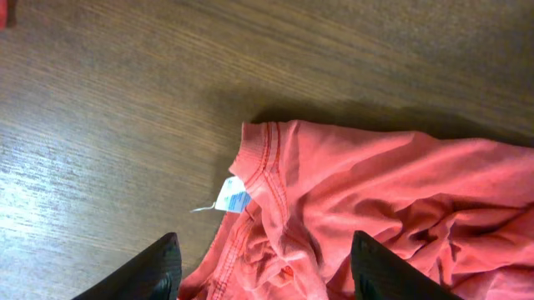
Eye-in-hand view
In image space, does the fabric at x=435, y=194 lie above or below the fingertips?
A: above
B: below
A

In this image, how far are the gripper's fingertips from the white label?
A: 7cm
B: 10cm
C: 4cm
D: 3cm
B

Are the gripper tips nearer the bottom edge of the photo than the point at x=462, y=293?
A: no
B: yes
A

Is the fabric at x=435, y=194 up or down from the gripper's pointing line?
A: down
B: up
A

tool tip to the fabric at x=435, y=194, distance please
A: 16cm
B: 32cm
A

